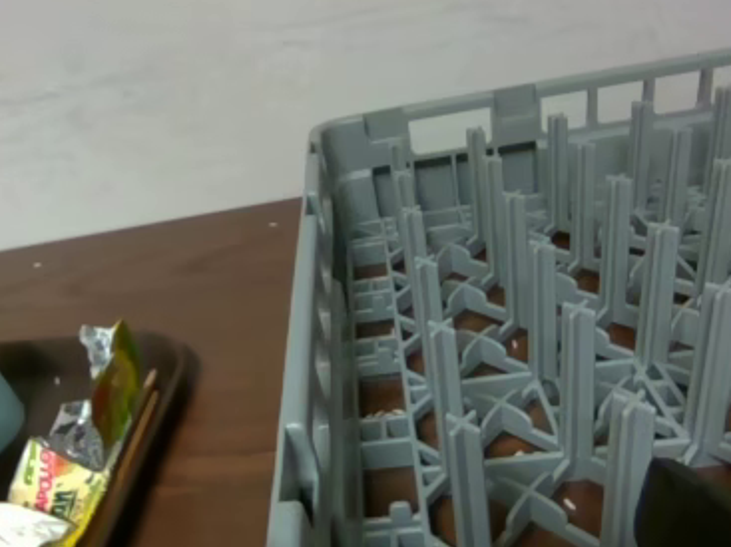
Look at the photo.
Operator: I need the actual distance from point (443, 22) to point (230, 293), not the on-screen one. Use mm.
Robot: 286 millimetres
Operator: I'd like to know the distance between point (377, 321) and point (385, 289). Use mm.
Robot: 30 millimetres
Operator: For this photo, is point (443, 22) or point (411, 482) closer to the camera?
Robot: point (411, 482)
Operator: Could you figure out which of point (230, 293) and point (377, 321) is farther away?
Robot: point (230, 293)
Operator: Which one's nearer, point (532, 90) or point (6, 408)?
Robot: point (6, 408)
